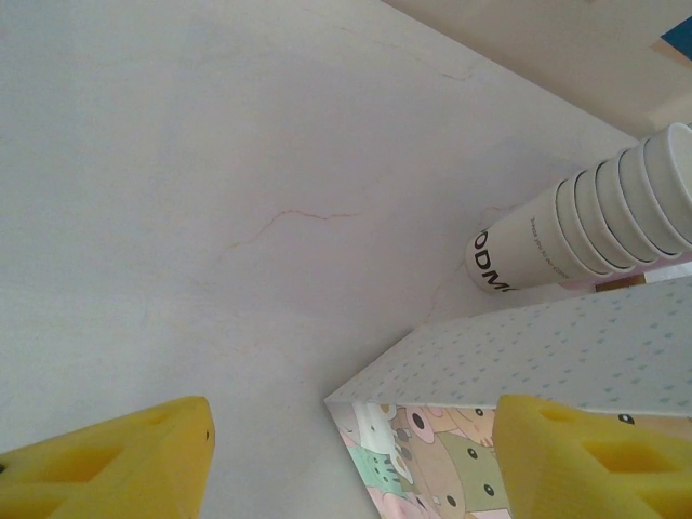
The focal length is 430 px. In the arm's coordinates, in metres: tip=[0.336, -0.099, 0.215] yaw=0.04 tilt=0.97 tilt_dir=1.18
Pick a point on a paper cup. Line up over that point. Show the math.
Paper cup: pixel (522, 253)
Going straight down, the gripper lands at: (180, 429)
Error right in the picture ≈ 0.244 m
Error up in the picture ≈ 0.137 m
Picture right, in the arm's axes = (cos(yaw), sin(yaw)) = (cos(0.04), sin(0.04)) = (0.999, 0.040)
Picture up, in the arm's axes = (-sin(yaw), cos(yaw)) = (-0.040, 0.999)
Move = error right × picture right + error up × picture up = 0.244 × (0.999, 0.040) + 0.137 × (-0.040, 0.999) = (0.238, 0.147) m
Goal = tip + move = (0.336, -0.099) + (0.238, 0.147) = (0.574, 0.048) m
Length of the move = √(0.238² + 0.147²) = 0.280 m
Already lined up (within 0.02 m)? 0.280 ≥ 0.02, so no
